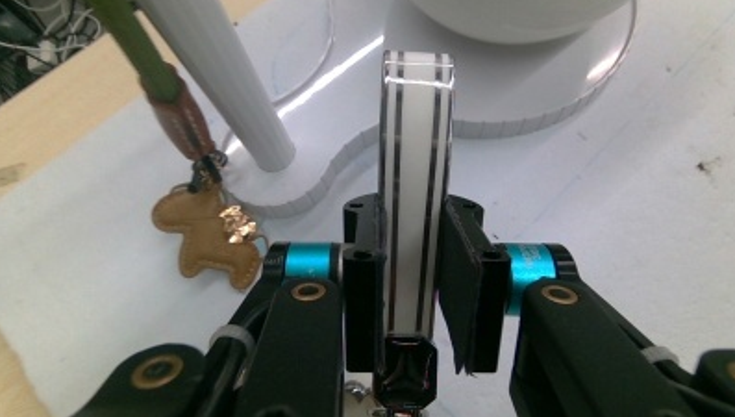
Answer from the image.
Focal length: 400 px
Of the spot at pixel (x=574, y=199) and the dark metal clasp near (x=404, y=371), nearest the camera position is the dark metal clasp near (x=404, y=371).
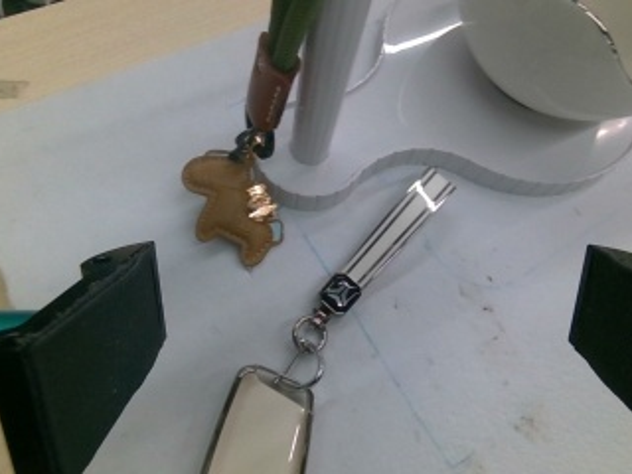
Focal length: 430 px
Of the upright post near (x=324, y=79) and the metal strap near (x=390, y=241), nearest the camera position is the upright post.
